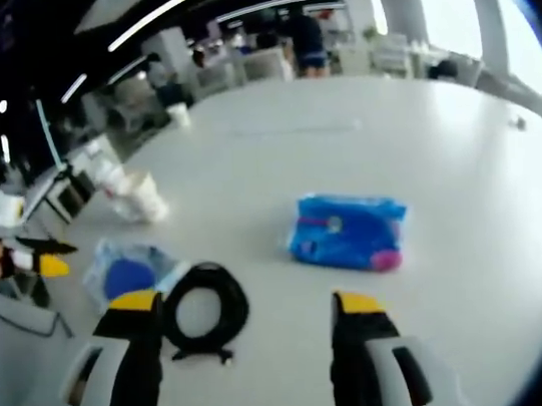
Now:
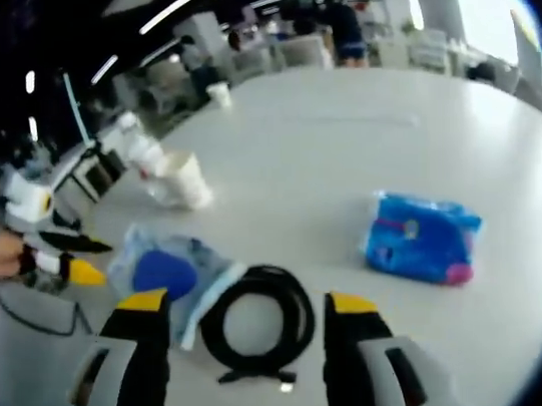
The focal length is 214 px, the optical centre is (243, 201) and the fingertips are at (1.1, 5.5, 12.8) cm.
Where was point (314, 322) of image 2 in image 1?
[248, 308]
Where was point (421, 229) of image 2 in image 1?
[345, 223]
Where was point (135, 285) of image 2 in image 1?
[107, 290]
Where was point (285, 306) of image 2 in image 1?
[222, 295]
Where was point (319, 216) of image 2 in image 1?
[254, 220]
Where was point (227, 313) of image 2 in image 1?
[179, 304]
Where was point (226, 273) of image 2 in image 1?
[174, 270]
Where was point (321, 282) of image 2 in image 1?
[252, 275]
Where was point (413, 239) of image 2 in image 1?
[337, 232]
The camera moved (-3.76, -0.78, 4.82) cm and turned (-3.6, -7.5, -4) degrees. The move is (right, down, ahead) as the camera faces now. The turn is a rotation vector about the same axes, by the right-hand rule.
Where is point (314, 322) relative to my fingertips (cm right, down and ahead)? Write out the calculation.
Same point in image 1: (248, 308)
Lens distortion: too large to triangulate
Depth ≈ 15.4 cm
Right of the camera ≈ 6.0 cm
Down from the camera ≈ 10.3 cm
From the fingertips = (right, down, depth) - fingertips = (6.0, 10.3, 15.4) - (1.1, 5.5, 12.8) = (4.9, 4.8, 2.6) cm
Between the fingers? no
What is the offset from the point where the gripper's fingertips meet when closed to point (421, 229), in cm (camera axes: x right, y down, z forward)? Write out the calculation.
Same point in image 1: (345, 223)
Lens distortion: too large to triangulate
Depth ≈ 15.8 cm
Right of the camera ≈ 17.9 cm
Down from the camera ≈ 2.8 cm
From the fingertips = (right, down, depth) - fingertips = (17.9, 2.8, 15.8) - (1.1, 5.5, 12.8) = (16.8, -2.7, 3.0) cm
Between the fingers? no
